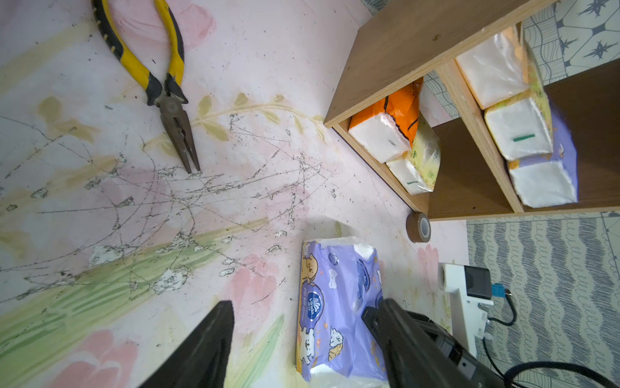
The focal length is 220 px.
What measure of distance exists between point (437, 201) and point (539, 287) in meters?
0.40

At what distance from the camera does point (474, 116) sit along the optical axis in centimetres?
25.7

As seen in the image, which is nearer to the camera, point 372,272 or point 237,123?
point 237,123

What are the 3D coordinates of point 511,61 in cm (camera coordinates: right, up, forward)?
(20.8, 12.0, 21.9)

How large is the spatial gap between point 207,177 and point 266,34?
213 millimetres

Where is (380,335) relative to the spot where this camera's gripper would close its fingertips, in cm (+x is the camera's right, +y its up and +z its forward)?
(3.3, -1.0, 0.1)

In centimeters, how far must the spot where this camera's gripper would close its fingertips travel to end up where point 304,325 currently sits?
17.2

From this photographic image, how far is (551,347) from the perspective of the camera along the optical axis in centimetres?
52.7

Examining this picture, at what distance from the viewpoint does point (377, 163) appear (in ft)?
1.28

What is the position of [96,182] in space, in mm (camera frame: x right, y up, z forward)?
(-169, 5, 174)

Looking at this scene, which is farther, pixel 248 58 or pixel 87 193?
pixel 248 58

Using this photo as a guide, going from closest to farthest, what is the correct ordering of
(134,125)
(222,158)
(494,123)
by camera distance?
(134,125), (222,158), (494,123)

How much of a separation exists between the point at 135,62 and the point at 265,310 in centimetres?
25.9

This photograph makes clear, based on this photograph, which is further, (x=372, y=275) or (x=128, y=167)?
(x=372, y=275)

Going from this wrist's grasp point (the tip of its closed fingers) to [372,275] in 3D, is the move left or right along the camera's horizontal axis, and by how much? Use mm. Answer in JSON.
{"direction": "right", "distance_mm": 88}

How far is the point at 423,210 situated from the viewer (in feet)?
1.55

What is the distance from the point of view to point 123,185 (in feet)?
0.61

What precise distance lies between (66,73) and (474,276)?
0.44m

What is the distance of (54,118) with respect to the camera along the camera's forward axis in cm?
16.5

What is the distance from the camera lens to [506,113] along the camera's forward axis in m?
0.26

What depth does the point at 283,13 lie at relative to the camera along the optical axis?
1.096 ft

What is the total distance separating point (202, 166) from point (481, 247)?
33.15 inches

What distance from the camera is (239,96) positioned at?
0.27 metres

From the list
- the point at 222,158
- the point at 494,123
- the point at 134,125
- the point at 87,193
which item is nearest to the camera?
the point at 87,193

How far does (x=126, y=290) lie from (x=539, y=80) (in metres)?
0.48

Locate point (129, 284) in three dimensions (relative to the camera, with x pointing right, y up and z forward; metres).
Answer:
(-0.144, -0.073, 0.177)

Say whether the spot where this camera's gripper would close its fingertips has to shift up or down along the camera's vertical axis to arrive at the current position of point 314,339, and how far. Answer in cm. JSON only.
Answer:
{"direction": "down", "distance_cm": 10.1}
